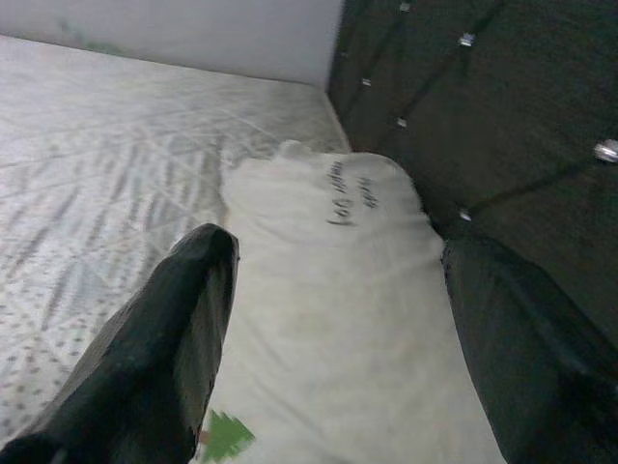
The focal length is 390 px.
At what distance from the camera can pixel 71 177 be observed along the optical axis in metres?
0.744

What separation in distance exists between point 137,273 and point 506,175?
52.2cm

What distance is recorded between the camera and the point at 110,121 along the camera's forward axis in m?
0.940

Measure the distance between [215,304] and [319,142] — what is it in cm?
100.8

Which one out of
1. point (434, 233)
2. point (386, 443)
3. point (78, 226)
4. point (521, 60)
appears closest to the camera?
point (386, 443)

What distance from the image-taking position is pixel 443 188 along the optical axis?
589 millimetres

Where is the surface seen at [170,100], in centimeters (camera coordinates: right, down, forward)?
(-38.8, -35.7, 110.0)

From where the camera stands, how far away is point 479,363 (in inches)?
3.33

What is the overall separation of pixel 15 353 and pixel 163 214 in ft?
1.028

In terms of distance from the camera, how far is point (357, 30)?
106.6 cm

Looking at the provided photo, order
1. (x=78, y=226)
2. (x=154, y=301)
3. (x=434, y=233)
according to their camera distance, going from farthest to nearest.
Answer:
(x=78, y=226) → (x=434, y=233) → (x=154, y=301)

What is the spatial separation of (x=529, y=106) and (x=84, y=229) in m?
0.656

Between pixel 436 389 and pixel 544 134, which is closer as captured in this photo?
pixel 436 389

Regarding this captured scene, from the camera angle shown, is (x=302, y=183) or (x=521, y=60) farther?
(x=302, y=183)

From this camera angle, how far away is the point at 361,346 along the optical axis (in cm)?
36.0

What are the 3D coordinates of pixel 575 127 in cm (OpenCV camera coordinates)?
(25.0, -9.5, 37.0)

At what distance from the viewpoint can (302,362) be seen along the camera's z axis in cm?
35.4

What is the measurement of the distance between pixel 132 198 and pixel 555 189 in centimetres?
66.4

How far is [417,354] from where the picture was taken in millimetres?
360

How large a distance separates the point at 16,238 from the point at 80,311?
0.188m

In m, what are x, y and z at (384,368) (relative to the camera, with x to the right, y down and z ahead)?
(0.066, 0.123, 0.347)

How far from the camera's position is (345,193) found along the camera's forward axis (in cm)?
53.6

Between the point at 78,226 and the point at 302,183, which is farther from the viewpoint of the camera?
the point at 78,226
